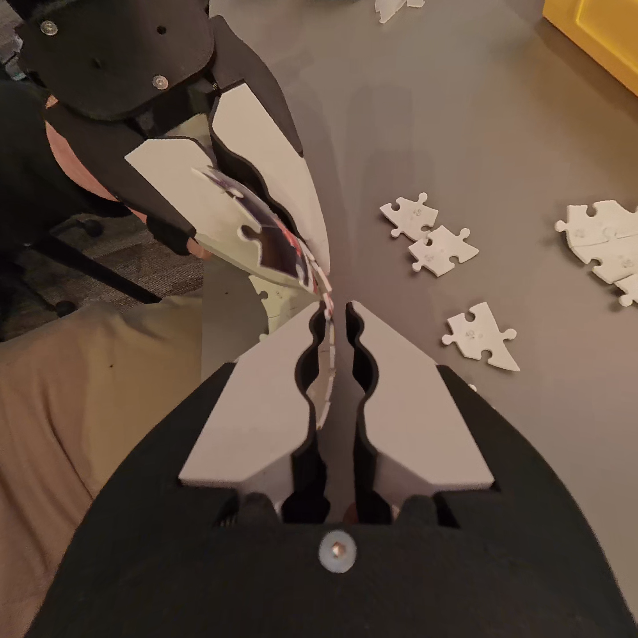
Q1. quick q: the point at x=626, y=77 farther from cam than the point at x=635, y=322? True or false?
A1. true

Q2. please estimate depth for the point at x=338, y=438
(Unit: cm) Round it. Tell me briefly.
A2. Roughly 17 cm.

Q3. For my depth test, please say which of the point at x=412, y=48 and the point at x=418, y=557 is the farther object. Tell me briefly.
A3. Looks like the point at x=412, y=48.

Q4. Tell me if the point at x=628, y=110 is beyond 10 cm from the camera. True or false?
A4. true

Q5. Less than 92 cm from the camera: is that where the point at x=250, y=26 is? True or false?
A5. true

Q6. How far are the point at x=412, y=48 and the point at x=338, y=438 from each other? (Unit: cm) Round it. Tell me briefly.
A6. Looks like 32 cm.

